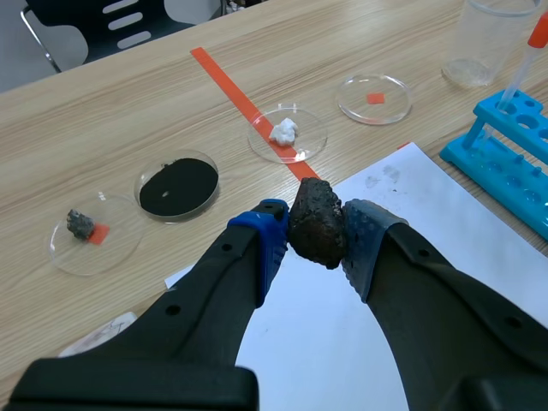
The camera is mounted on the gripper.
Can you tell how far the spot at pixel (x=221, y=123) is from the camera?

41.0cm.

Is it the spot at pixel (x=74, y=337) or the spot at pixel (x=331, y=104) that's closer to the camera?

The spot at pixel (x=74, y=337).

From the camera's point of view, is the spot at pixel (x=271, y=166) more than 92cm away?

Nope.

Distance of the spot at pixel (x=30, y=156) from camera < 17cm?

Nope.

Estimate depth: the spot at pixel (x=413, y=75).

45.0cm.

